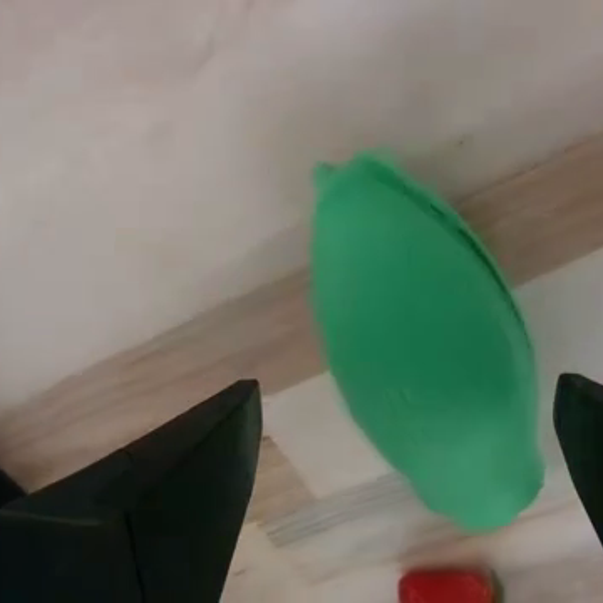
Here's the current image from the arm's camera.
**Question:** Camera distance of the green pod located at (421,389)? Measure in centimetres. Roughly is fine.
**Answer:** about 12 cm

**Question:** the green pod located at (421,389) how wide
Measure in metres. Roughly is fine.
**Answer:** about 0.04 m

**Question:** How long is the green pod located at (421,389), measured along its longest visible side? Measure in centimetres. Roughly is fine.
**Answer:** about 9 cm

